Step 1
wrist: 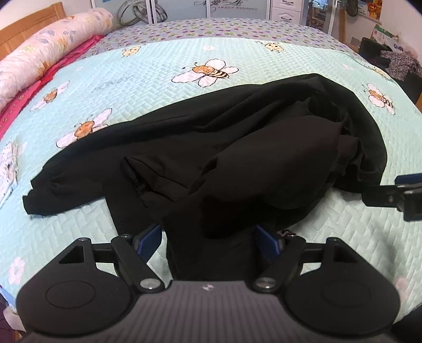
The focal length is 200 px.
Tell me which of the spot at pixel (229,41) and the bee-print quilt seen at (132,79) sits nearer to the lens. bee-print quilt seen at (132,79)
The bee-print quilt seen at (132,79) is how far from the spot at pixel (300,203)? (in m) 0.518
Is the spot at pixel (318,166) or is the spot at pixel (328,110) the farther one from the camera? spot at pixel (328,110)
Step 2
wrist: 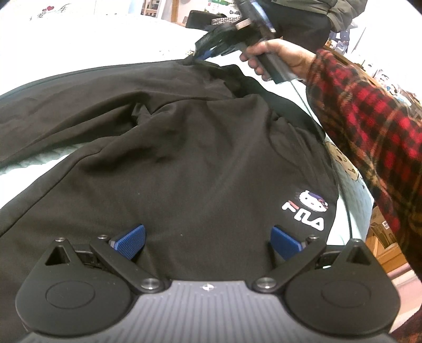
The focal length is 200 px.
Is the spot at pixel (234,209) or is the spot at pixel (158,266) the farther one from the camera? spot at pixel (234,209)
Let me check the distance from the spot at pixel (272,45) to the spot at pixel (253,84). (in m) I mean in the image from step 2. 0.094
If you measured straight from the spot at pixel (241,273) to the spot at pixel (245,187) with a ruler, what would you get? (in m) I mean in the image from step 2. 0.079
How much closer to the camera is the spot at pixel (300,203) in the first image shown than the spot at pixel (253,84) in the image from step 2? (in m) 0.172
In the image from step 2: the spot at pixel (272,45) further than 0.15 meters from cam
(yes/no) yes
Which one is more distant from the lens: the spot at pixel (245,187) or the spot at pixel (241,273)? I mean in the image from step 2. spot at pixel (245,187)
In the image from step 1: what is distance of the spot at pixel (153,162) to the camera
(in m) 0.259
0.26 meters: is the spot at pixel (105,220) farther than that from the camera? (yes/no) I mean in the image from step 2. no
